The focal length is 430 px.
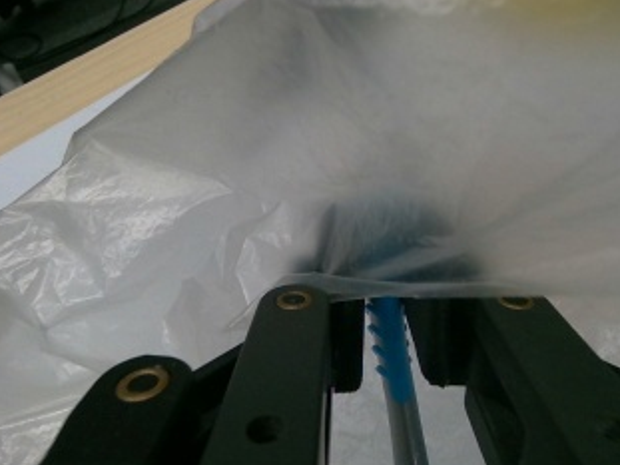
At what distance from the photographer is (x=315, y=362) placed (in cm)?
6.0

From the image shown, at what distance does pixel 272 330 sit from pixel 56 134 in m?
0.273

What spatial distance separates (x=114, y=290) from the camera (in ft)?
0.652

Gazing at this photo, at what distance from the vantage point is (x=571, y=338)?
6.0cm

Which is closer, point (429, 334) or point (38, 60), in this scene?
point (429, 334)

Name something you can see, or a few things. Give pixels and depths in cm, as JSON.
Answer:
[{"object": "blue toothed plastic strip", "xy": [389, 352], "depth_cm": 9.5}]

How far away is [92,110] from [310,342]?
0.916 feet

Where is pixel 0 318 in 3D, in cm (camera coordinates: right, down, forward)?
(-13.6, 3.8, 20.4)

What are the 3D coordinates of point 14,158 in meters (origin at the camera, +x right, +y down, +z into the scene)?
(-0.176, -0.044, 0.276)

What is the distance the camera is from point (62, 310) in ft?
0.652

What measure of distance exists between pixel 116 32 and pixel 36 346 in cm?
160.2

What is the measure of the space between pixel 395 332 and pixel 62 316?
16.3 centimetres

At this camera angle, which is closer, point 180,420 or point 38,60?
point 180,420

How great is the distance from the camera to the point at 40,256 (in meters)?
0.212

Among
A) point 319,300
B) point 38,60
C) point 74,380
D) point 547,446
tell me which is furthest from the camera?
point 38,60

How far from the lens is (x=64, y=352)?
19.1 centimetres

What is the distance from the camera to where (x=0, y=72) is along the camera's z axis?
53.49 inches

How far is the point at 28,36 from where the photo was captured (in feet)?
5.188
